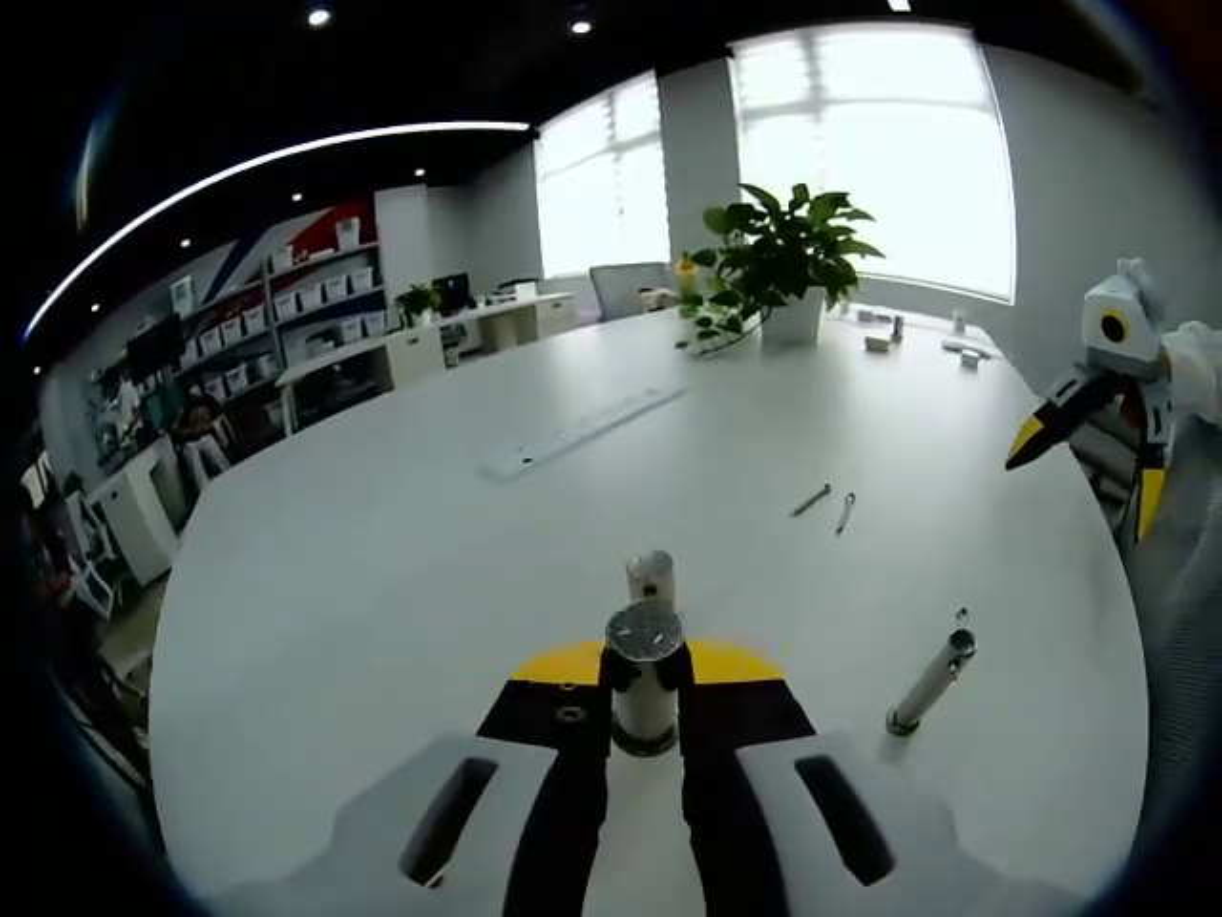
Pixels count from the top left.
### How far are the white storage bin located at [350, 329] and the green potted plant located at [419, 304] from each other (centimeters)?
197.7 cm

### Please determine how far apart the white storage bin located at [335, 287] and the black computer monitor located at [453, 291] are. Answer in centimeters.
194.7 cm

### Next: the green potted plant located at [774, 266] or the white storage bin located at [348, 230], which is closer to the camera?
The green potted plant

